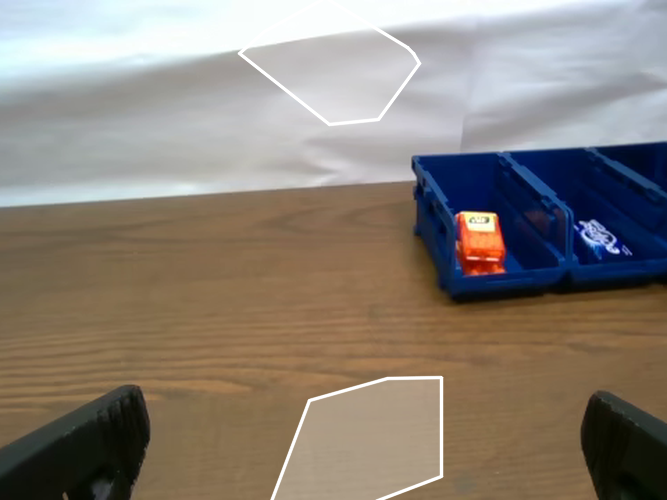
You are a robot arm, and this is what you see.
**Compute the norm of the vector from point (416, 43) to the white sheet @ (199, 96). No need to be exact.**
272 millimetres

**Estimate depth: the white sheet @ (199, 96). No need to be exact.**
564 millimetres

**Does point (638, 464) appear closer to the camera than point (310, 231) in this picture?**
yes

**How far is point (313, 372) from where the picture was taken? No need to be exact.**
337 millimetres

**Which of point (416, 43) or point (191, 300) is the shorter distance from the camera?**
point (191, 300)

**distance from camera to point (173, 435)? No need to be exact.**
297 millimetres

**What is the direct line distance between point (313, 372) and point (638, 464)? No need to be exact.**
280 millimetres

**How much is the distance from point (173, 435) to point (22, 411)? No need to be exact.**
115 millimetres

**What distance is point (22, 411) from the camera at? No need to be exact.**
322 millimetres

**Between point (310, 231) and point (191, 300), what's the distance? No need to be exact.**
163 millimetres

